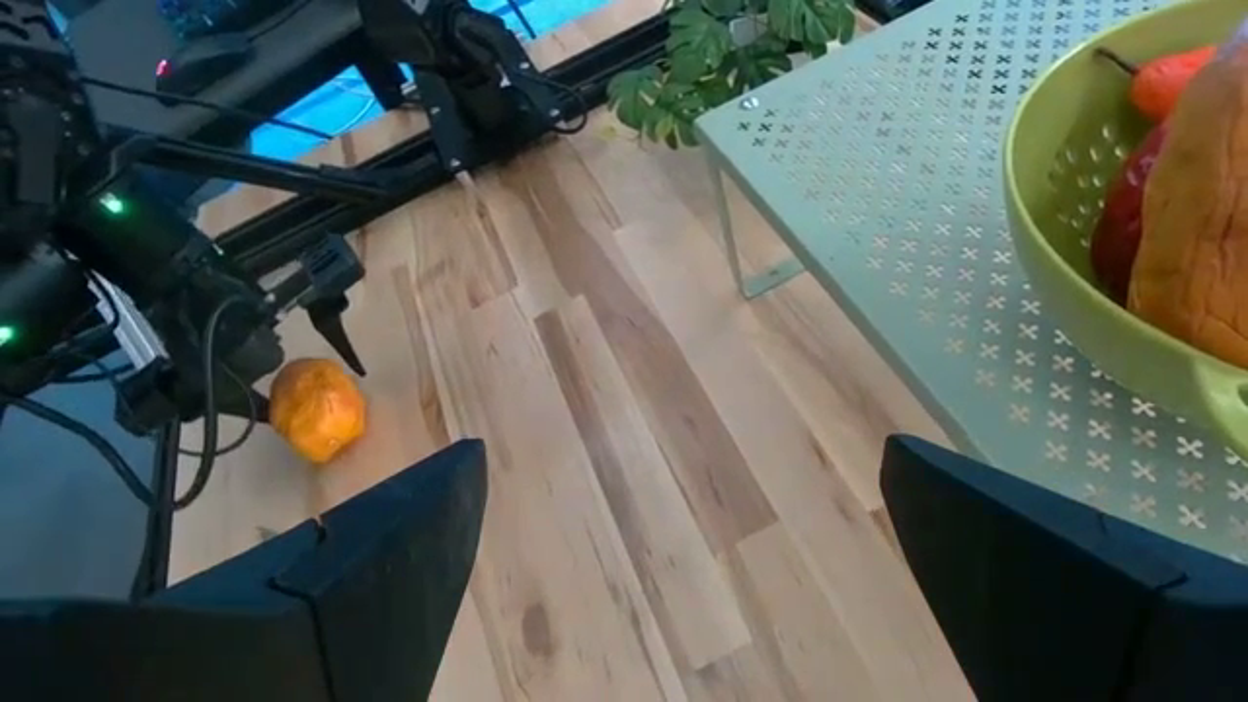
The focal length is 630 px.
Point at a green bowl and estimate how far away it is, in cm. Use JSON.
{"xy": [1077, 127], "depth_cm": 20.5}
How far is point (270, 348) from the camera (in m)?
0.391
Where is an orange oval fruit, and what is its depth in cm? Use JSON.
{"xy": [318, 402], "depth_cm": 44.3}
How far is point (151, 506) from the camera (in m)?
0.494
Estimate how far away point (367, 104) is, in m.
0.764
